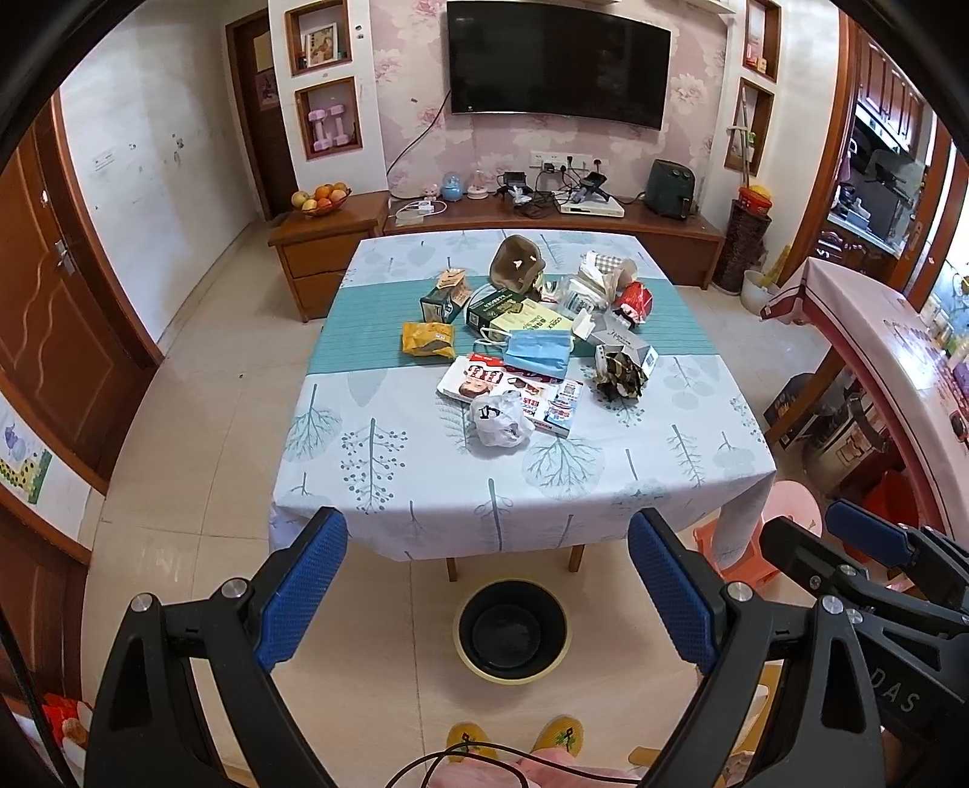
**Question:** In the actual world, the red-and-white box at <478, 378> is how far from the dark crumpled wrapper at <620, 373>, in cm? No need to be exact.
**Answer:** ~18 centimetres

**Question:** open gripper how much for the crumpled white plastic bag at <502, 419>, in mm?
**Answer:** I'd estimate 57 millimetres.

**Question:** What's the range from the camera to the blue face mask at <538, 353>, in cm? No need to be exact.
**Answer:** 48 centimetres or so.

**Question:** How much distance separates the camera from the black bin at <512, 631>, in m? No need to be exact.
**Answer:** 0.87 metres from the camera.

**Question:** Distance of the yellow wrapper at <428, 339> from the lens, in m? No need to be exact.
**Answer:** 0.51 metres.

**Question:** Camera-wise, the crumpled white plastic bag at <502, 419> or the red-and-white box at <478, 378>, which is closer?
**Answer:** The crumpled white plastic bag is closest.

